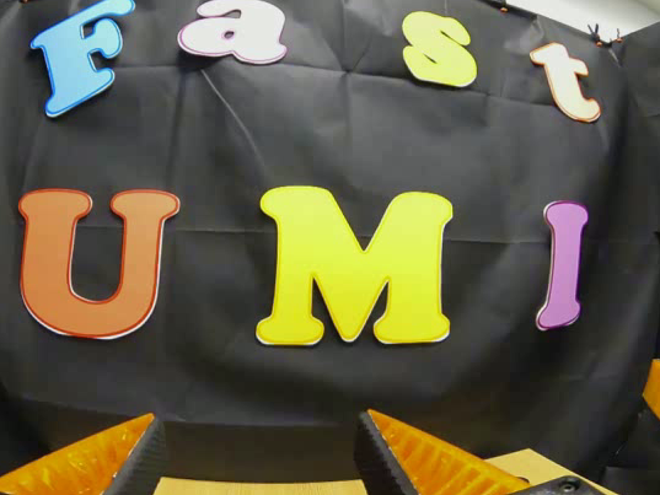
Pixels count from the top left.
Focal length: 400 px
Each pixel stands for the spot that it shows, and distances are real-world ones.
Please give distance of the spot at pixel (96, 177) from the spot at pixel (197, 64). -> I'd say 301 mm.
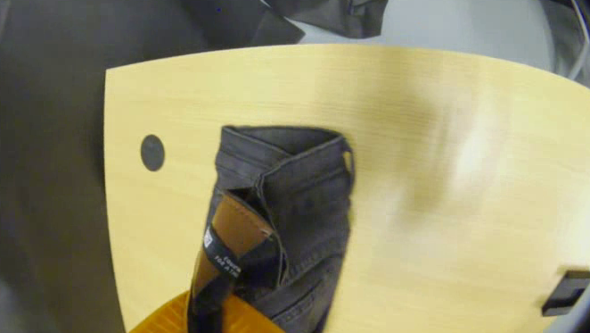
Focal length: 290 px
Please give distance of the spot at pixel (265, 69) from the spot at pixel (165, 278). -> I'd say 418 mm.
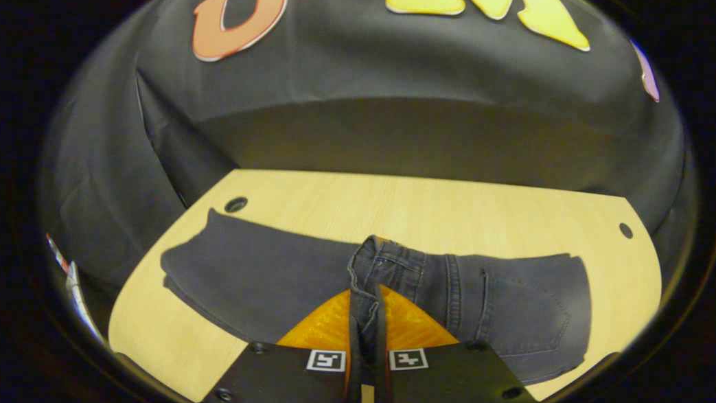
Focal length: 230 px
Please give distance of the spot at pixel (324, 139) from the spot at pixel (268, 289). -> I'd say 310 mm.
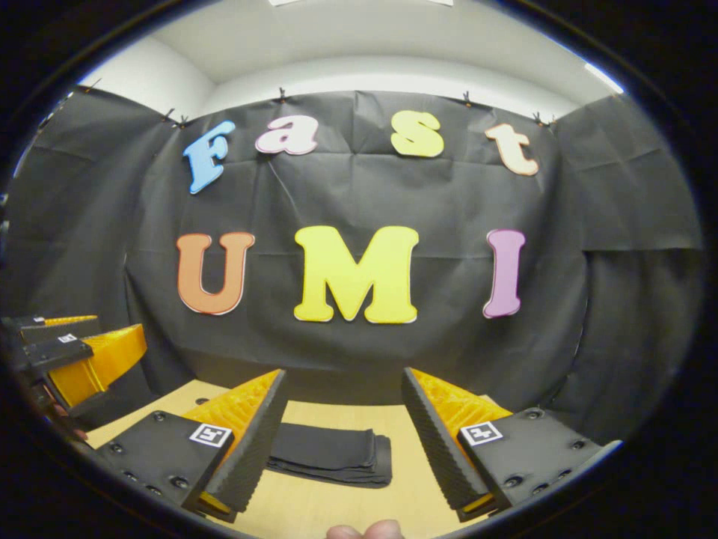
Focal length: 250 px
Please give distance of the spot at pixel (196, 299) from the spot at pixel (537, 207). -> I'd say 1340 mm.
